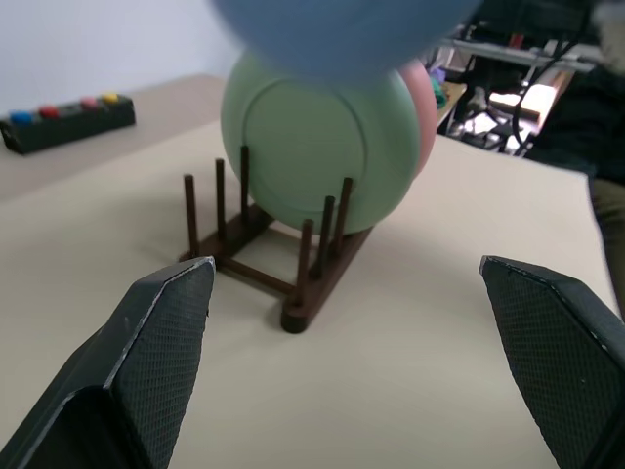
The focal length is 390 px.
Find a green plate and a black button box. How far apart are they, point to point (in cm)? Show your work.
Green plate: pixel (316, 143), depth ≈ 32.7 cm
Black button box: pixel (67, 119), depth ≈ 51.3 cm
Gap across the image ≈ 34.2 cm
Depth gap = 51.3 − 32.7 = 18.6 cm
Total distance = √(gap across the image² + depth gap²) = √(34.2² + 18.6²) = 38.9 cm
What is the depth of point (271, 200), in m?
0.378
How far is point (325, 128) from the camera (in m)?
0.317
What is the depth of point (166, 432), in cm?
7.1
